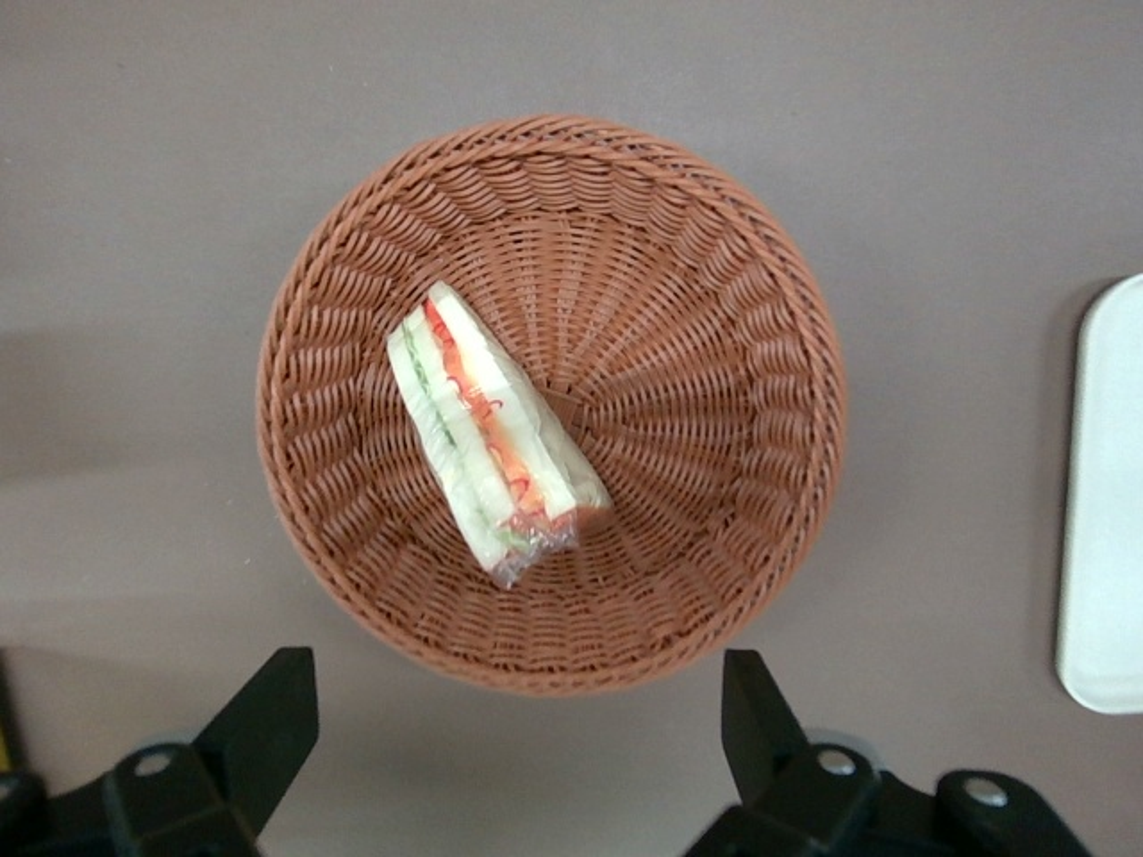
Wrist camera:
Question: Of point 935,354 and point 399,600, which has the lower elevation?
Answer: point 935,354

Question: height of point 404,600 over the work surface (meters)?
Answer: 0.038 m

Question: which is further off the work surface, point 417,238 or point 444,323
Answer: point 444,323

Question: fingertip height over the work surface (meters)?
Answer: 0.243 m

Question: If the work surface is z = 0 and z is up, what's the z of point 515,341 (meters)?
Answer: 0.018 m

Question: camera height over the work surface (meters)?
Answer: 0.391 m

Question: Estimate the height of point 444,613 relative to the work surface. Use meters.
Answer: 0.034 m

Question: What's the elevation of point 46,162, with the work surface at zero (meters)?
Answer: 0.000 m

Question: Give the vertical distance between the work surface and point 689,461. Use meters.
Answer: 0.015 m

